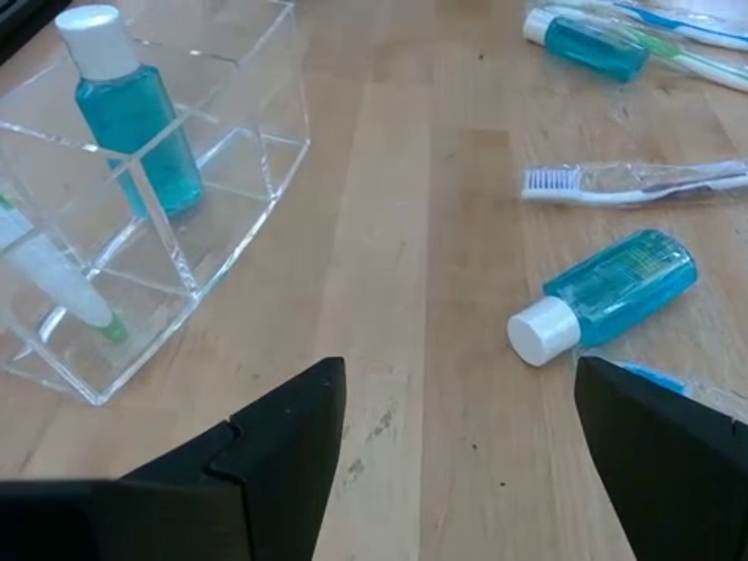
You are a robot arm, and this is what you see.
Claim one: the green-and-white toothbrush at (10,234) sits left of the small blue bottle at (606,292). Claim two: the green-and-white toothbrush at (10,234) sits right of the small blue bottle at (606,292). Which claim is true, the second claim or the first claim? the first claim
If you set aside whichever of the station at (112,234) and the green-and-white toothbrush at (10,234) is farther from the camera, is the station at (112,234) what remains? no
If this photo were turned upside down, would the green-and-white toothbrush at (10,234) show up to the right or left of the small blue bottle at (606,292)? right
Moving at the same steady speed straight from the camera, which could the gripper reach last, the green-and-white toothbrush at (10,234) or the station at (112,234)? the station
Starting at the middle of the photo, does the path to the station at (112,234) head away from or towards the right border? away from
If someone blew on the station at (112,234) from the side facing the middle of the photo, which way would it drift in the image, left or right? left
